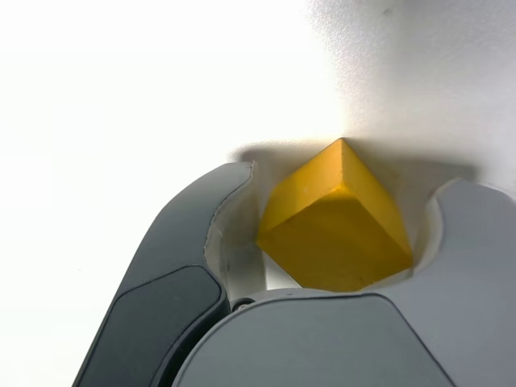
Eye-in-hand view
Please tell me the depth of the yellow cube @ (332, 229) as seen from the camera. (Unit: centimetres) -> It's about 10.7 centimetres away.
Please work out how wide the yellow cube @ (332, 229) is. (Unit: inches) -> About 2.0 inches.
